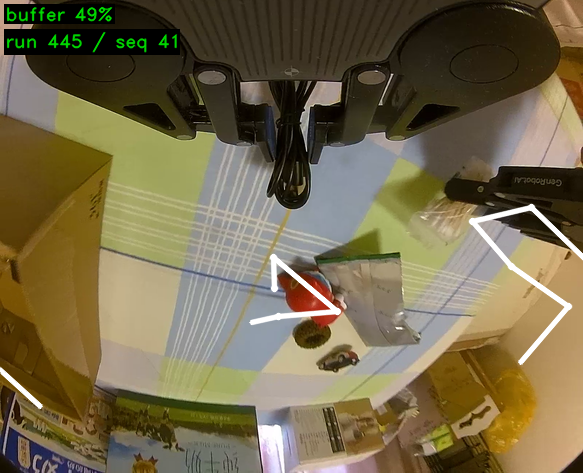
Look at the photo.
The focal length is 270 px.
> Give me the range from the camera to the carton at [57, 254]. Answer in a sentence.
Relative to the camera, the carton at [57, 254] sits at a depth of 11.9 cm.
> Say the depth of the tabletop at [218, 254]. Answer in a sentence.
From the lens, the tabletop at [218, 254] is about 24.7 cm away.
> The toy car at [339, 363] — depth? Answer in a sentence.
The toy car at [339, 363] has a depth from the camera of 34.7 cm.
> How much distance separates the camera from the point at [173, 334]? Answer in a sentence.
Seen from the camera, the point at [173, 334] lies at a depth of 29.8 cm.
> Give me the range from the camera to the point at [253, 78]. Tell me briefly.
The depth at the point at [253, 78] is 5.9 cm.
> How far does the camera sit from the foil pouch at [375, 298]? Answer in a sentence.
From where the picture was taken, the foil pouch at [375, 298] is about 24.9 cm away.
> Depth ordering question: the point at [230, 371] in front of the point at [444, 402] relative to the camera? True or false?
true
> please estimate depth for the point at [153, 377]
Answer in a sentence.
The distance from the camera to the point at [153, 377] is 35.1 cm.
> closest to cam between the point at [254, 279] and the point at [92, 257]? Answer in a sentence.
For the point at [254, 279] versus the point at [92, 257], closer to the camera is the point at [92, 257].
